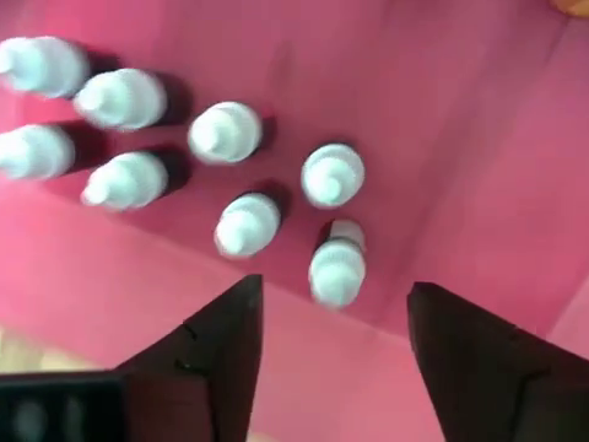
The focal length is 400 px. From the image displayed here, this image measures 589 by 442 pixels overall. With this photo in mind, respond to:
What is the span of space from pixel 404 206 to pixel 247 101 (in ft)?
0.234

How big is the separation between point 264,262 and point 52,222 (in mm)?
96

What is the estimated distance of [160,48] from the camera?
0.148 m

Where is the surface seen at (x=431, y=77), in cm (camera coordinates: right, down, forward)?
(4.8, -5.0, 13.8)

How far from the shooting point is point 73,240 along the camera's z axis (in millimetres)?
177

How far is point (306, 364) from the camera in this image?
178 mm

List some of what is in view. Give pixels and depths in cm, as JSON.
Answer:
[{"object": "tiny whitish-capped food coloring bottle", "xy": [336, 267], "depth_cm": 12.1}]

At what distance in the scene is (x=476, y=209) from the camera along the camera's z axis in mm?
148

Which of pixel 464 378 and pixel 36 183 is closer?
pixel 464 378

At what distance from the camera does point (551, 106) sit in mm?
134

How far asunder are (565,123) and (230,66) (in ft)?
0.395

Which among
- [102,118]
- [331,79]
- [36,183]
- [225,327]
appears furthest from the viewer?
[36,183]

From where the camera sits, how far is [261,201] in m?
0.127

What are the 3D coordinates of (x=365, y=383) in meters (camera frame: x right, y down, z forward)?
(0.032, 0.073, 0.177)

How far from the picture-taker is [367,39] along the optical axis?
0.137m

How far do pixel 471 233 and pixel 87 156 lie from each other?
0.150m

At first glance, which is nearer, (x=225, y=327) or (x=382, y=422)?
(x=225, y=327)

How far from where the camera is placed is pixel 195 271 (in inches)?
6.78
